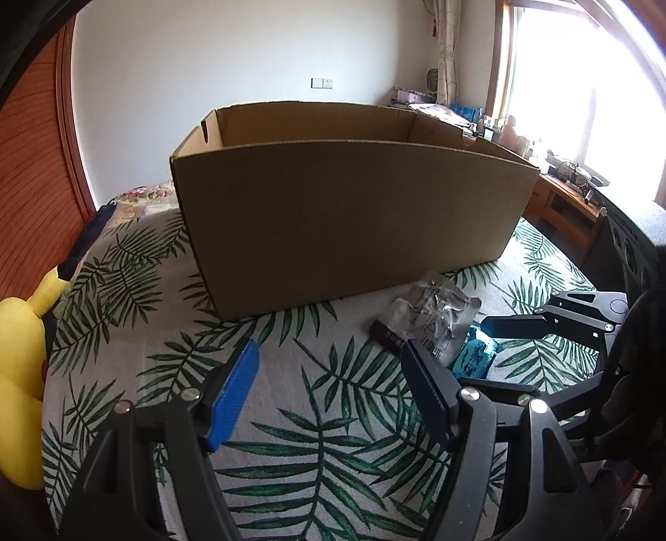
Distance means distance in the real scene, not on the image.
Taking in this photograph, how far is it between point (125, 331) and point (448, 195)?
0.879ft

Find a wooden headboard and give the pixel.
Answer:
(33,175)

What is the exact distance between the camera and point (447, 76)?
135.0 cm

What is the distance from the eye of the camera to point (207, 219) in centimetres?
11.6

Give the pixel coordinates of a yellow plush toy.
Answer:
[16, 374]

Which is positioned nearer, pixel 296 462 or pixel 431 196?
pixel 296 462

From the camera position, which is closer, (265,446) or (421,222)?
(265,446)

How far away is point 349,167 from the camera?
0.121m

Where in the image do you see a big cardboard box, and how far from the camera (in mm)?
[345,217], 144 mm

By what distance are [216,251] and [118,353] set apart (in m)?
0.125

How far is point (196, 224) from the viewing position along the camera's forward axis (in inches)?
4.54

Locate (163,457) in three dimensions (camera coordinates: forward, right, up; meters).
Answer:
(0.096, -0.099, -0.106)

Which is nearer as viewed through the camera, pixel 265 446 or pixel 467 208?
pixel 265 446

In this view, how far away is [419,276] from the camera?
21.8 centimetres

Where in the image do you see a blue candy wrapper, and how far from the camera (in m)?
(475, 357), 0.145 m

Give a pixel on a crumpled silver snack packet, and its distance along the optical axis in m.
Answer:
(437,316), 0.170 m

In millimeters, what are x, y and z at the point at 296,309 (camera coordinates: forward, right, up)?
(191, -26, -25)

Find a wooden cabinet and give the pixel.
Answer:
(561,204)

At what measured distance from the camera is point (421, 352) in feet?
0.326

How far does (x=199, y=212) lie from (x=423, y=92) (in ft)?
8.267

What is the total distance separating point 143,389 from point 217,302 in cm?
8.5

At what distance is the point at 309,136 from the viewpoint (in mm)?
313

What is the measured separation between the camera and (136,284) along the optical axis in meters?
0.193
